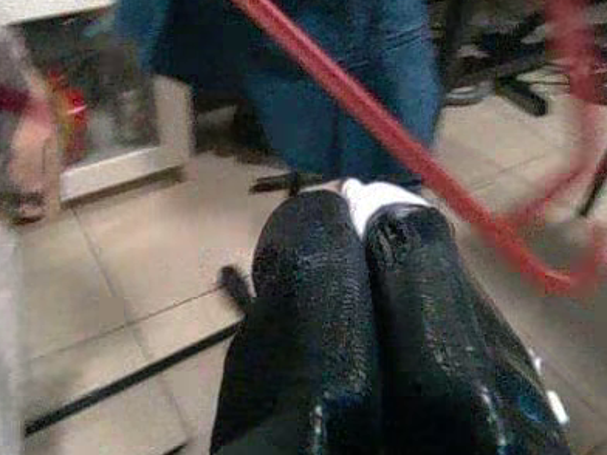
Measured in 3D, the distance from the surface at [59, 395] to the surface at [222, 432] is 96 cm.
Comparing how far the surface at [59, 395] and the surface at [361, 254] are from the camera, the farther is the surface at [59, 395].
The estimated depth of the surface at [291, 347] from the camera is 6 cm.
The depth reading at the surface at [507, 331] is 7 cm.
